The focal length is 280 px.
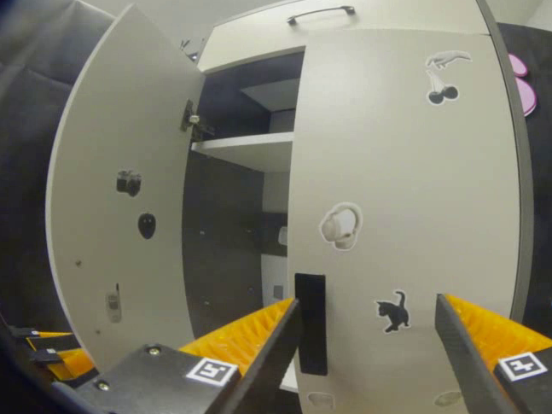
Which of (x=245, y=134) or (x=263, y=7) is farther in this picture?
(x=245, y=134)

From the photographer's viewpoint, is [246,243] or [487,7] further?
[246,243]

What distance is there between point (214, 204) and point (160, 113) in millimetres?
224

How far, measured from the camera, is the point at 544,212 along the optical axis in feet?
1.35

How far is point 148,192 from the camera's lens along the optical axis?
1.253ft

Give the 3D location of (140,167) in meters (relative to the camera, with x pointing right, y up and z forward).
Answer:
(-0.203, 0.057, 0.364)

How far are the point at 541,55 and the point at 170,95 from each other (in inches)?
37.03

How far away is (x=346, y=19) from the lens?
326mm

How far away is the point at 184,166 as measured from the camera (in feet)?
1.48

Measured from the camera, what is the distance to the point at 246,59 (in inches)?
16.35

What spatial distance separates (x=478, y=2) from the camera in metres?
0.22

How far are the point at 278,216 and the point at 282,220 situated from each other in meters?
0.02

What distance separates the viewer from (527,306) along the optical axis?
43.9 cm

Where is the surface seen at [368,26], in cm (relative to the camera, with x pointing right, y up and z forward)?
(11.4, 30.5, 30.6)

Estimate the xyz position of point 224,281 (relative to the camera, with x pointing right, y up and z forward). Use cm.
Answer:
(-11.6, -17.5, 55.8)

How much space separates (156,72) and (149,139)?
0.12m

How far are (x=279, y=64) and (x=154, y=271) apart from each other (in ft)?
1.39

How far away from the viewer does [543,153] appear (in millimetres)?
406

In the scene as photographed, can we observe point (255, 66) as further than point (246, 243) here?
No

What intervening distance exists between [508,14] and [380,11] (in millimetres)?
1794

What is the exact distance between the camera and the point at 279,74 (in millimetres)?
450
